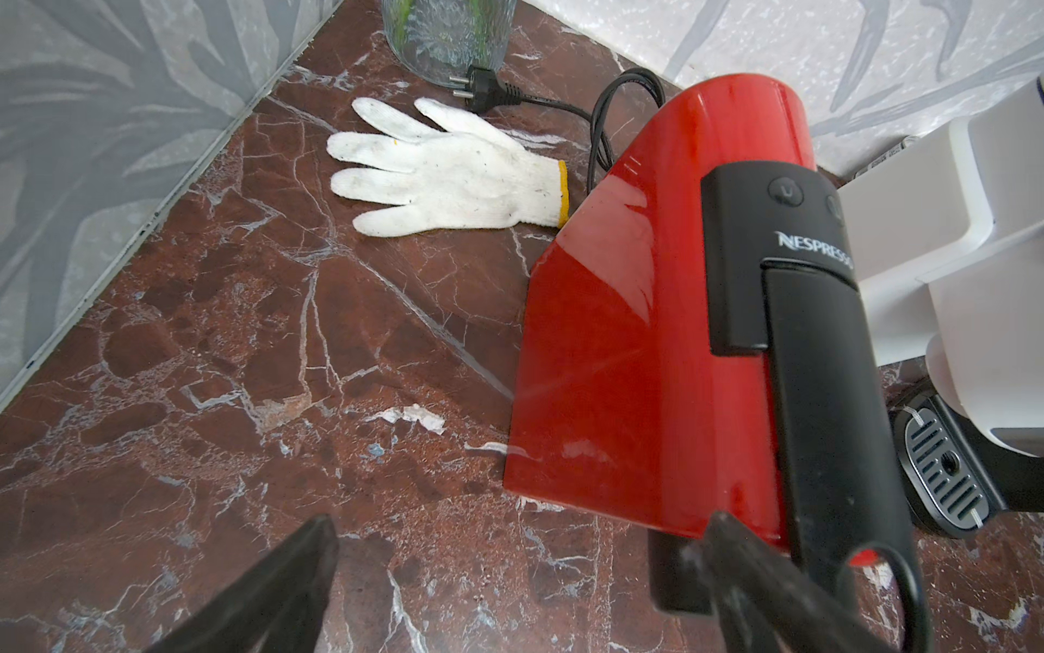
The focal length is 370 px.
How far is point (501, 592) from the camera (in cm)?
24.6
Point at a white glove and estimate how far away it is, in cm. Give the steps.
Location: (446, 175)
Edges: (346, 169), (548, 157)
Size in pixels = √((548 - 346)² + (169 - 157)²) = 202 px
Physical size ≈ 18.5 cm
Distance = focal length · physical size / size in pixels = 370 · 18.5 / 202 = 33.9 cm
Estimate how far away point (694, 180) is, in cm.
15.3
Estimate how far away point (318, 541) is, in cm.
8.7
